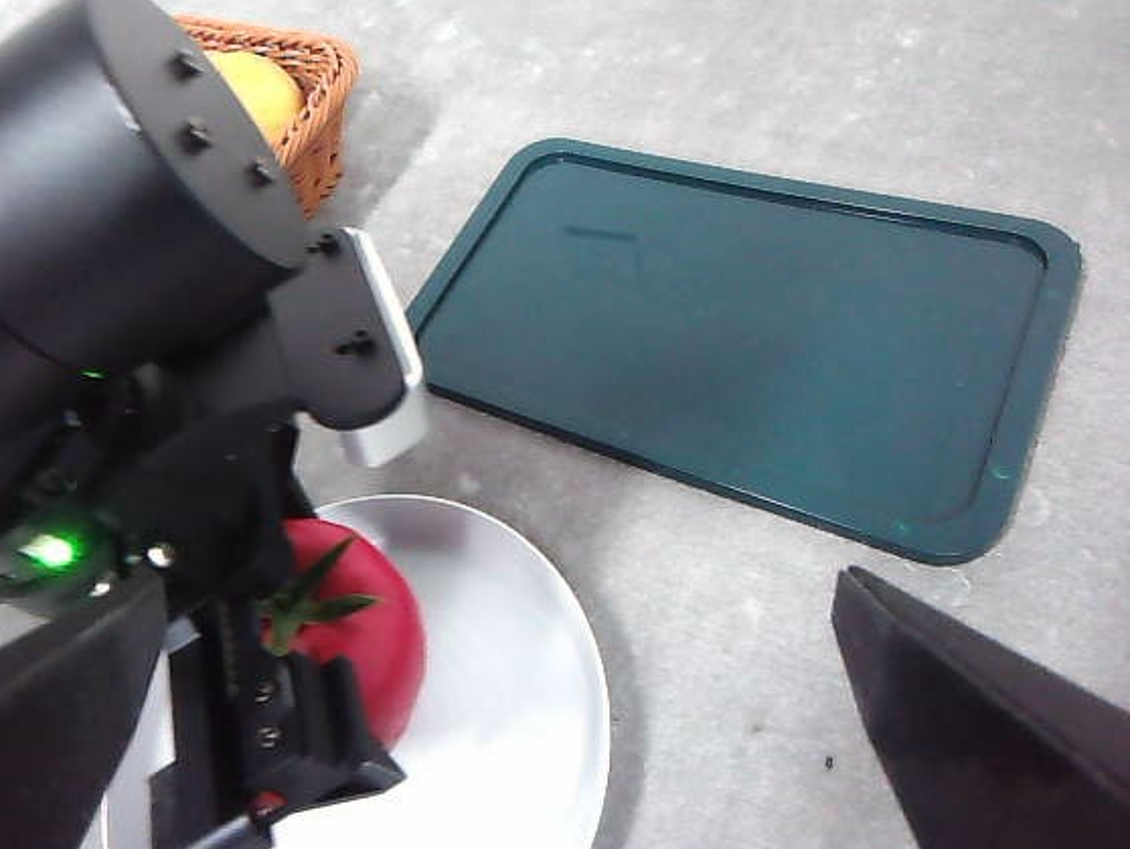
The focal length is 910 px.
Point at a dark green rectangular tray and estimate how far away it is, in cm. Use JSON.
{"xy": [756, 331], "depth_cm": 38.9}
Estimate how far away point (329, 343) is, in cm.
19.9
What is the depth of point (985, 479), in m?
0.33
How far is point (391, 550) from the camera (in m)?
0.37
